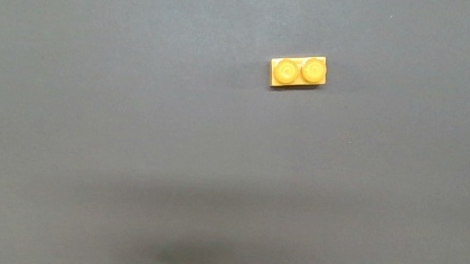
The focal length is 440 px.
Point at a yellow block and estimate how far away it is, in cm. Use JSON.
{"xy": [291, 71], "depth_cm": 49.0}
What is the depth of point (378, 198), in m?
0.563
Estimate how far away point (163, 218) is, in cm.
58.1
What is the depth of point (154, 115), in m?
0.554
